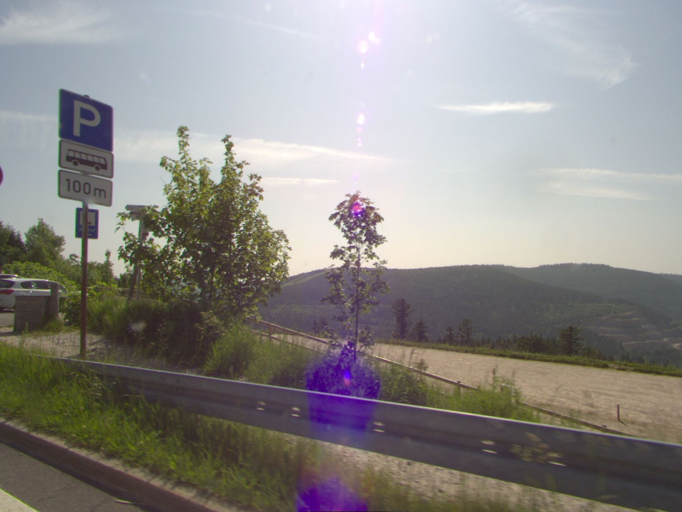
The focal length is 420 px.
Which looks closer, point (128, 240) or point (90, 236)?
point (128, 240)

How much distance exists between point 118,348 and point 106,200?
419 centimetres

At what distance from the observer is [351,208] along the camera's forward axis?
8262 mm

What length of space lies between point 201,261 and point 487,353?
46305 mm

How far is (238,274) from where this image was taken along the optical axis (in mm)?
8946

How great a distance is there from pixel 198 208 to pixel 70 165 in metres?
3.43

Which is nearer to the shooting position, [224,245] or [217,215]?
[224,245]

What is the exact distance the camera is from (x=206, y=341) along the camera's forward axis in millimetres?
7235

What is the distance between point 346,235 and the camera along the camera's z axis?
8951 millimetres

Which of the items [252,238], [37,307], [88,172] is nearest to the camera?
[88,172]

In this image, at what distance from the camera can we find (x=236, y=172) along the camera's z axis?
10.3 m

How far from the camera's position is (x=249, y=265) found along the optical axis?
31.4 feet

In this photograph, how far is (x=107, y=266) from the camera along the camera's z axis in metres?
32.7

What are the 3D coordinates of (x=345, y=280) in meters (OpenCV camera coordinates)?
(0.10, 0.50, 8.63)

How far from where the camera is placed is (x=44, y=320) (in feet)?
36.5

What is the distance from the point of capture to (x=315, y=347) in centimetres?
5693

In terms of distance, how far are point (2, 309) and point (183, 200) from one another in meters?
14.9

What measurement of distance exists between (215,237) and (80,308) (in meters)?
7.94

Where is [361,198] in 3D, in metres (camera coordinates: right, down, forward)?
(0.41, -1.10, 8.36)

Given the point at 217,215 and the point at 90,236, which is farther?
the point at 90,236

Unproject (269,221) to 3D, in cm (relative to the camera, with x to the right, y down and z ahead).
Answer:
(-185, -86, 1088)

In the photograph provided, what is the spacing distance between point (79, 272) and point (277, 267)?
35.7m

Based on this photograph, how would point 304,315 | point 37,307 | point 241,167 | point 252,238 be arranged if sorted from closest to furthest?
point 304,315
point 252,238
point 241,167
point 37,307
